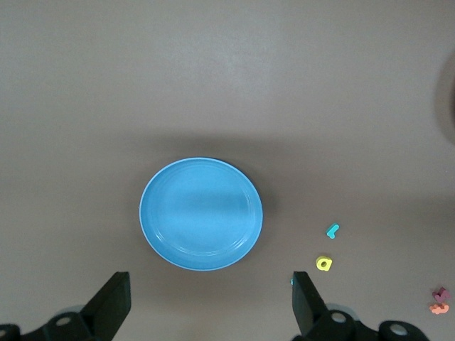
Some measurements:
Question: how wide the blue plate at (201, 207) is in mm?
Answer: 198 millimetres

